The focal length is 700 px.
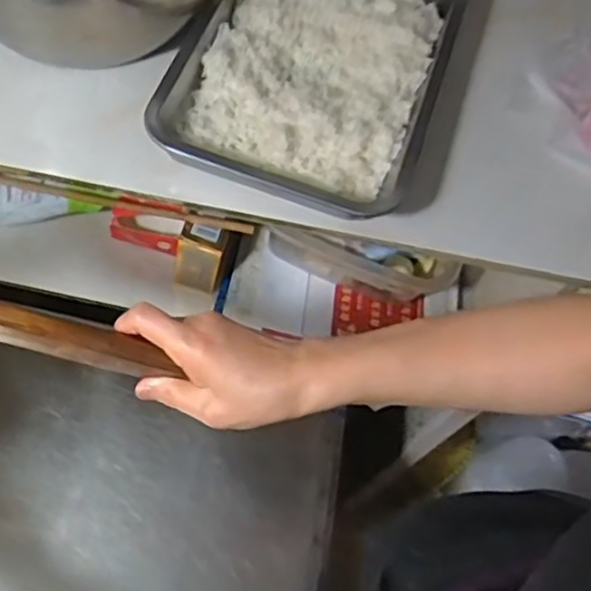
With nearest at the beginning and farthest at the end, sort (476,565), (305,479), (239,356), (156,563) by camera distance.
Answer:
(239,356) → (476,565) → (156,563) → (305,479)

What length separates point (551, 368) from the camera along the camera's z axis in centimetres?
44.5

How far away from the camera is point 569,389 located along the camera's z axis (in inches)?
17.59

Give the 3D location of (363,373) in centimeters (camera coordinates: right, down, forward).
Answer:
(3.7, 4.7, 43.6)

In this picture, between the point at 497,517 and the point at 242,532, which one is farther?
the point at 242,532

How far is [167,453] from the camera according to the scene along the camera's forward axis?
2.334 ft

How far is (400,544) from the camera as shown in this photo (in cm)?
55.4

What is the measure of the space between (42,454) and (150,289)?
0.219 metres

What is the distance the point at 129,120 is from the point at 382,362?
0.314m

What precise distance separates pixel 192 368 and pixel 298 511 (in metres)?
0.330

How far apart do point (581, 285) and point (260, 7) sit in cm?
36.0

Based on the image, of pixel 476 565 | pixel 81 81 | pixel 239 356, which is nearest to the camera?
pixel 239 356

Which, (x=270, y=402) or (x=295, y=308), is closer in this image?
(x=270, y=402)

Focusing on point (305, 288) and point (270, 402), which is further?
point (305, 288)

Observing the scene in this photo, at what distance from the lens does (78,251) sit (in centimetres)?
77.7

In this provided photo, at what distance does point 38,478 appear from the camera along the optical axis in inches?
26.14

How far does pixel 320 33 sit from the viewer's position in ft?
2.131

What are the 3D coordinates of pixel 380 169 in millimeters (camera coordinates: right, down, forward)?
(63, -101, 586)

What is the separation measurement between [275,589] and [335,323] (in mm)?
281

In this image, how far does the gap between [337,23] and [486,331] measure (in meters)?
0.340

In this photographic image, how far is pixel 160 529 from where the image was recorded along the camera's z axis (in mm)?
673

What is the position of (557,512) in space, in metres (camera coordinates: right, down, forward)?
(0.186, 0.161, 0.568)

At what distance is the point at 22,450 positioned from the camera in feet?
2.210
